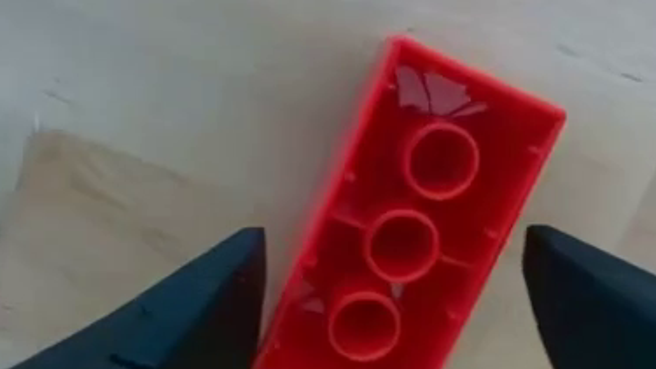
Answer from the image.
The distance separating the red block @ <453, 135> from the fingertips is 1.1 inches.
